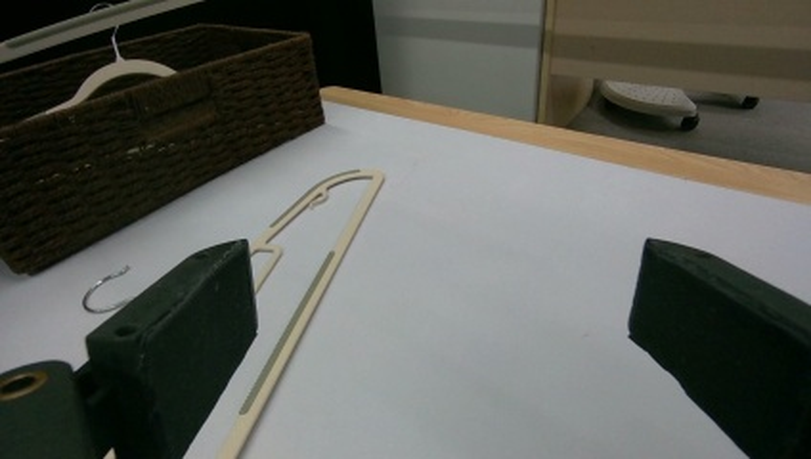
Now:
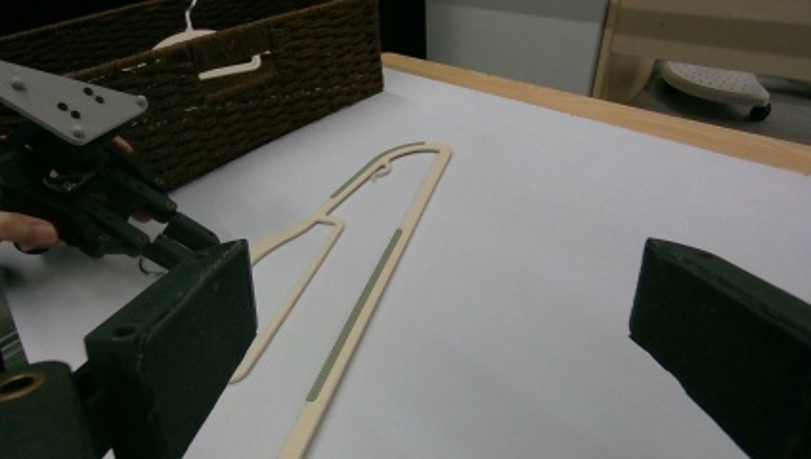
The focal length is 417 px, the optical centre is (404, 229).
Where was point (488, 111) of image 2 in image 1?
[420, 138]
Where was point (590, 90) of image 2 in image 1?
[535, 110]
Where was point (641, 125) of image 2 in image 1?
[557, 142]
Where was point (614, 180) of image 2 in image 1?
[527, 194]
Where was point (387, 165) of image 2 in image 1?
[324, 193]
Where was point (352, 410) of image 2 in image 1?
[282, 418]
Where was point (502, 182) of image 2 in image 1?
[427, 202]
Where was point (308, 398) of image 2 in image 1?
[241, 412]
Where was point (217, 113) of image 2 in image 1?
[159, 154]
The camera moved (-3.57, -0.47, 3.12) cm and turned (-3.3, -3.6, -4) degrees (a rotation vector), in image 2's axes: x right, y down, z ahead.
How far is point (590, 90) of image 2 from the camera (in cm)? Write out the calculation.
Same point in image 1: (535, 110)
Lens distortion: small
With the camera's turn undone = (535, 110) rotated by (3.3, 3.6, 4) degrees = (576, 91)
Parallax in x = 576 - 590 = -14 px
Pixels from centre = 576 - 404 = 172 px
Depth = (focal length * move right - pixels from centre * move ahead) / parallax = (417 * (-3.57) - 172 * 3.12) / (-14) = (-1488.69 - 536.64) / (-14) = -2025.33 / (-14) = 144.7 cm
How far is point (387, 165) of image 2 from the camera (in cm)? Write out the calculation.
Same point in image 1: (324, 193)
Lens distortion: small
With the camera's turn undone = (324, 193) rotated by (3.3, 3.6, 4) degrees = (354, 165)
Parallax in x = 354 - 387 = -33 px
Pixels from centre = 354 - 404 = -50 px
Depth = (focal length * move right - pixels from centre * move ahead) / parallax = (417 * (-3.57) - (-50) * 3.12) / (-33) = (-1488.69 - (-156)) / (-33) = -1332.69 / (-33) = 40.4 cm
